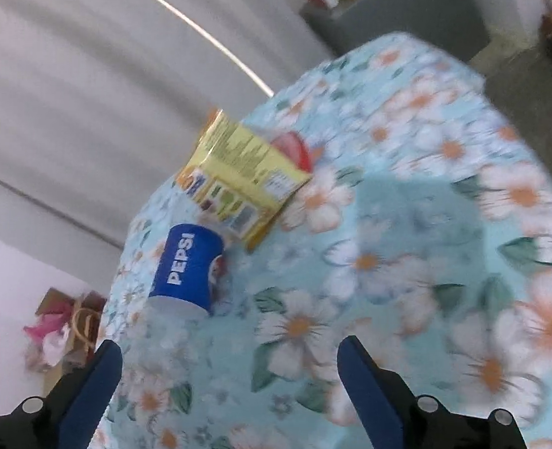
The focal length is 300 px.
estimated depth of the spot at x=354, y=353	9.5 cm.
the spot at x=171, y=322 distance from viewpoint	30.9 cm.
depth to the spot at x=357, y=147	26.5 cm.
